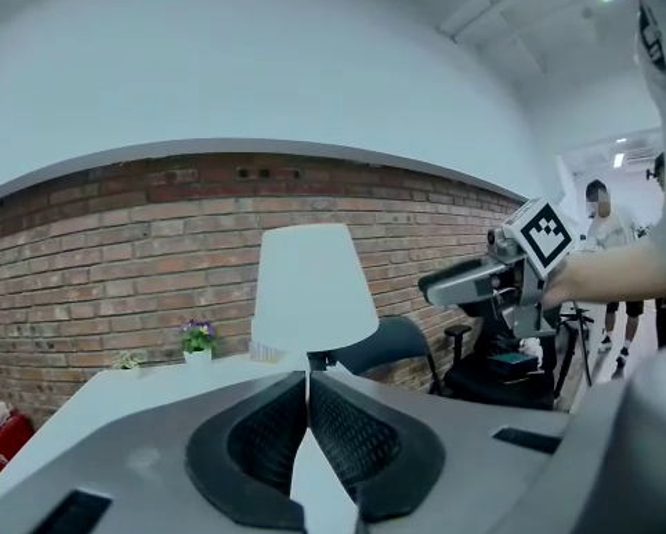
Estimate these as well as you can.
(1) How far off is pixel x=232, y=210 from whoever took this picture? I need it in cm.
Solution: roughly 62.5 centimeters
(2) How far off is pixel x=154, y=155 from whoever took this picture? I need it in cm.
Solution: roughly 45.7 centimeters
(3) How far off is pixel x=401, y=313 from whoever took this picture? I need it in cm.
Solution: roughly 95.7 centimeters
(4) How far off is pixel x=451, y=219 from whoever took this picture? I need it in cm.
Solution: roughly 113.1 centimeters
(5) How far off is pixel x=375, y=399 from whoever took this picture? I need it in cm.
Solution: roughly 7.7 centimeters
